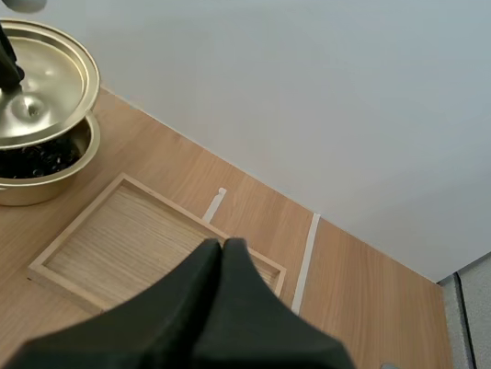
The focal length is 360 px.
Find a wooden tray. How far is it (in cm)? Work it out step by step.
Position in the image: (131, 236)
Endpoints: (76, 303), (174, 204)
Apparent size = √((174 - 76)² + (303 - 204)²) = 139 px
Physical size ≈ 15.9 cm
Distance = focal length × physical size / apparent size = 360 × 15.9 / 139 = 41.2 cm
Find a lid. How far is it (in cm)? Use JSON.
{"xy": [54, 98], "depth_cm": 36.7}
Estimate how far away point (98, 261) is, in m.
0.40
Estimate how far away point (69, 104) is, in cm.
36.8
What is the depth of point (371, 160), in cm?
53.1
